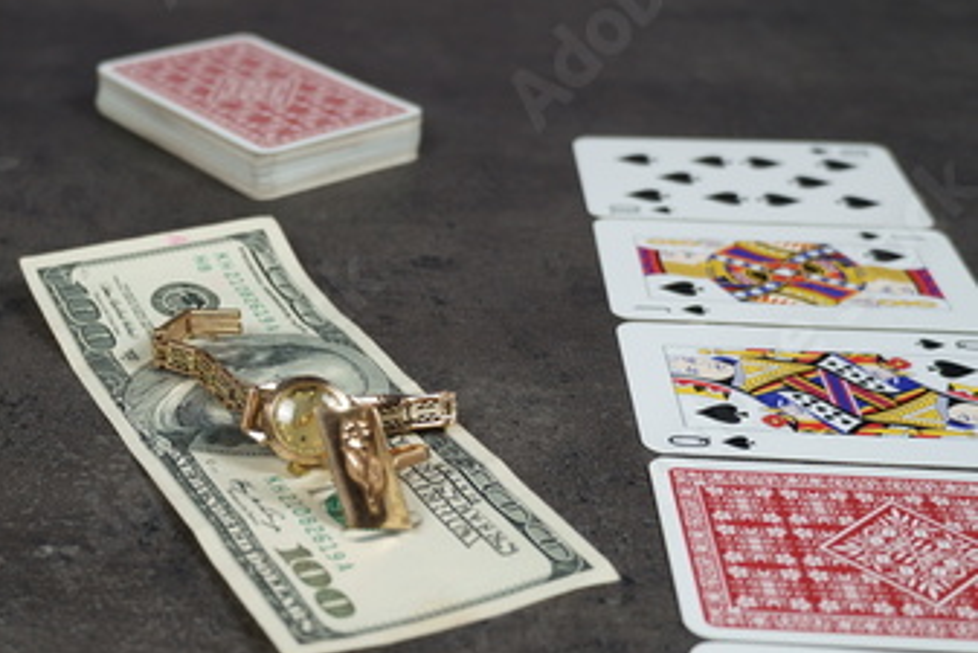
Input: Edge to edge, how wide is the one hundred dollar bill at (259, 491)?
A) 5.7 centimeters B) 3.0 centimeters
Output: A
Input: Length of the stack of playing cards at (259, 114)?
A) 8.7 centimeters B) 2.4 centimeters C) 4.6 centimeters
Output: A
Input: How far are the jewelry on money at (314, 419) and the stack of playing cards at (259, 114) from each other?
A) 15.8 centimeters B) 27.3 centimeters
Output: A
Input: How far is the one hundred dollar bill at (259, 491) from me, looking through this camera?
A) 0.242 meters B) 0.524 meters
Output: B
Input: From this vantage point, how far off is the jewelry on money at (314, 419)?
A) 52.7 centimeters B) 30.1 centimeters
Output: A
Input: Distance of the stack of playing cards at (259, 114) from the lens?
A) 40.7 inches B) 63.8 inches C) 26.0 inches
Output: C
